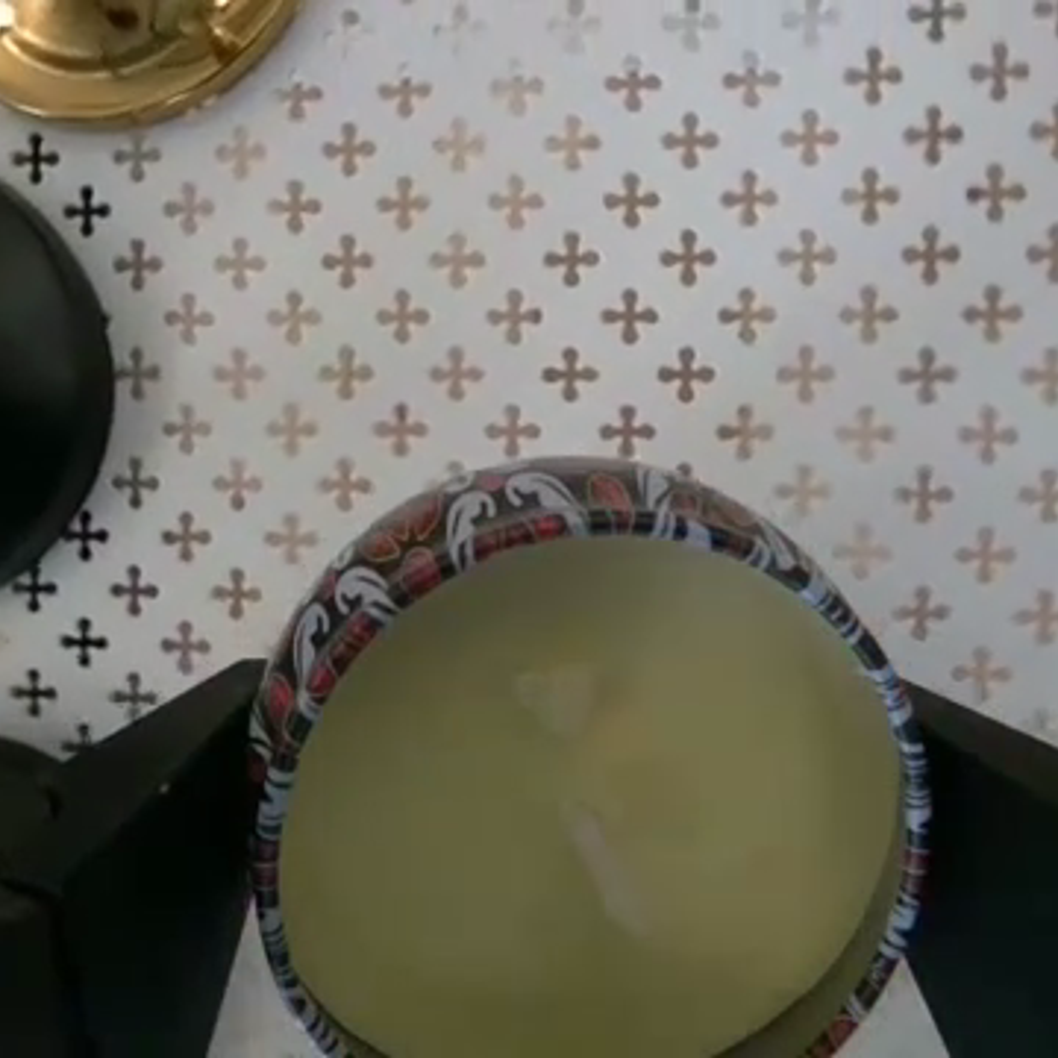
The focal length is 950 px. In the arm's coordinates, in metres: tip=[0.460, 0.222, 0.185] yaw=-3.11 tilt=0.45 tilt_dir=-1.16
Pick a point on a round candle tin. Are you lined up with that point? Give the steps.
Round candle tin: at (583, 794)
Spot straight below the gripper: (562, 704)
Gap right in the image ≈ 0.003 m
Gap up in the image ≈ -0.009 m
Image right, in the arm's axes = (cos(yaw), sin(yaw)) = (cos(-3.11), sin(-3.11)) = (-1.000, -0.032)
Image up, in the arm's axes = (-sin(yaw), cos(yaw)) = (0.032, -1.000)
Move = gap right * image right + gap up * image up = 0.003 * (-1.000, -0.032) + (-0.009) * (0.032, -1.000) = (-0.003, 0.009) m
Goal = tip + move = (0.460, 0.222) + (-0.003, 0.009) = (0.457, 0.231) m
Length of the move = sqrt((-0.003)^2 + 0.009^2) = 0.009 m
Lined up (within 0.02 m)? 0.009 < 0.02, so yes
